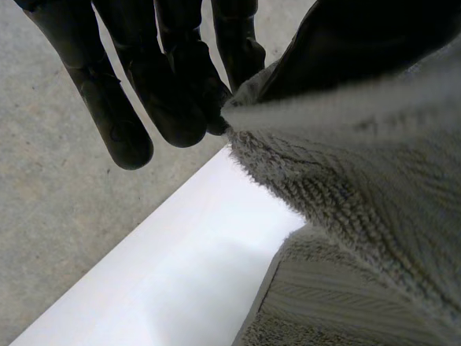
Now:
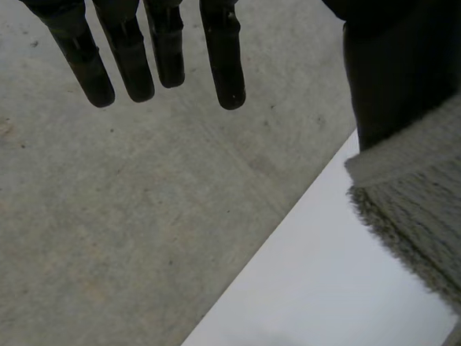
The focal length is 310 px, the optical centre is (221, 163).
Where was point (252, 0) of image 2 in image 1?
out of view
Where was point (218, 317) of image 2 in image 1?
[151, 223]
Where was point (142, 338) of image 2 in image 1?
[75, 238]
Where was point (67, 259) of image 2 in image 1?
out of view
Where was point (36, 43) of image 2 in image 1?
out of view
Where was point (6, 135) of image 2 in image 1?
out of view
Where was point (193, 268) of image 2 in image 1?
[131, 179]
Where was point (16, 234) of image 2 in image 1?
out of view
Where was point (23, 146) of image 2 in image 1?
out of view
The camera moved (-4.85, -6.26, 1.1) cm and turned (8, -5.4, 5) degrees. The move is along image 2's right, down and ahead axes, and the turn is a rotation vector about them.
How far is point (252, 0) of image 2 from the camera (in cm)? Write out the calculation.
Match in image 1: out of view, so can't triangulate
Depth ≈ 64.4 cm
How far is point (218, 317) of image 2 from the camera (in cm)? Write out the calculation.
Match in image 1: (151, 223)
Lens distortion: small
Without the rotation = (151, 223) rotated by (-8, 5.4, -5) degrees = (187, 273)
Disparity in y = 273 - 317 = -44 px
Pixels from centre = 273 - 163 = 110 px
Depth = (focal length · move down - pixels from centre · move ahead) / disparity = (310 · (-6.26) - 110 · 1.1) / (-44) = (-1940.6 - 121) / (-44) = -2061.6 / (-44) = 46.9 cm
